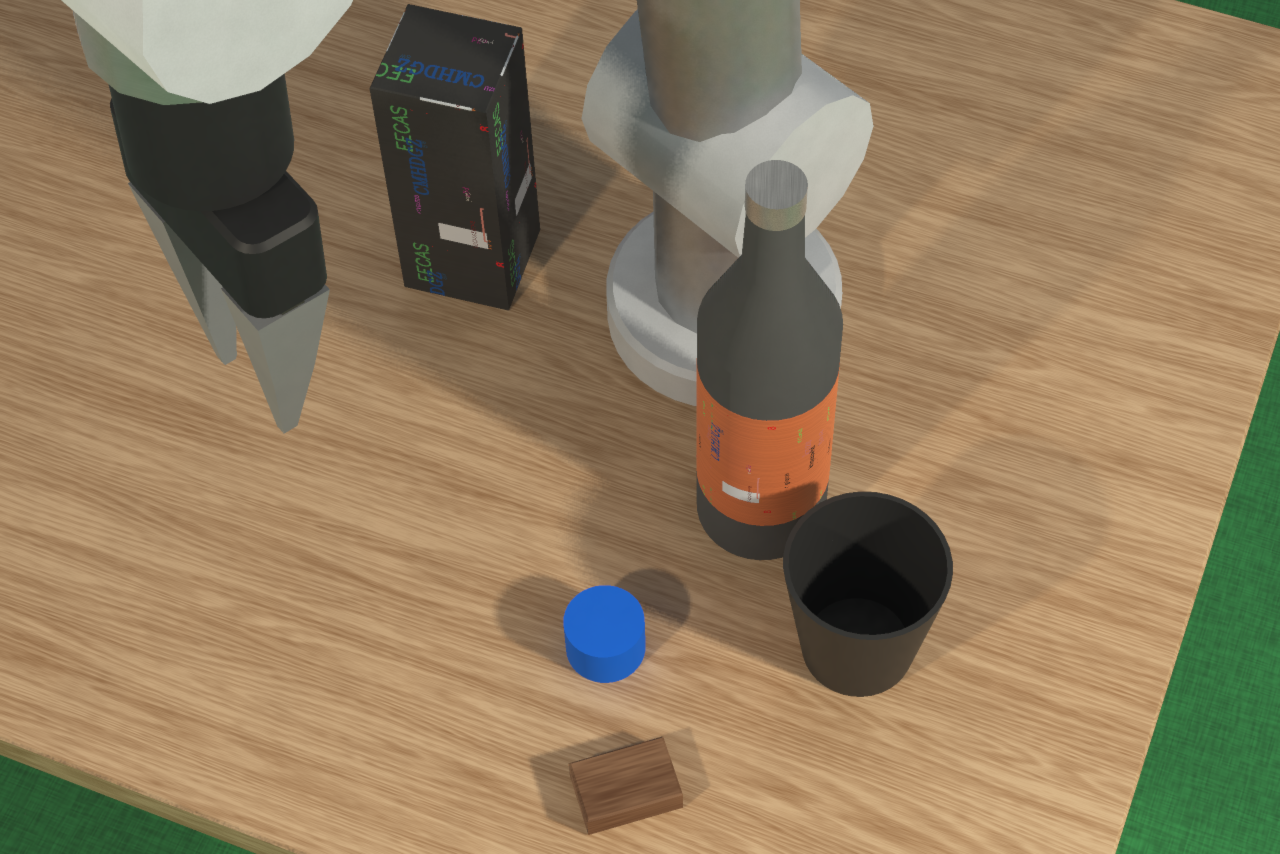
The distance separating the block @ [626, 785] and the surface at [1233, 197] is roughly 0.56 m.
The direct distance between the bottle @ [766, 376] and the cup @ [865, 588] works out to 0.19 m.
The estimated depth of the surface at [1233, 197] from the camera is 1.50 m.
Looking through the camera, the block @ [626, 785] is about 1.27 m away.
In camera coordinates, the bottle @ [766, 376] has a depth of 1.21 m.
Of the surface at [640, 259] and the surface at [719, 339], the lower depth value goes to the surface at [719, 339].
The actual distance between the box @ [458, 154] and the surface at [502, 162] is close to 0.03 m.
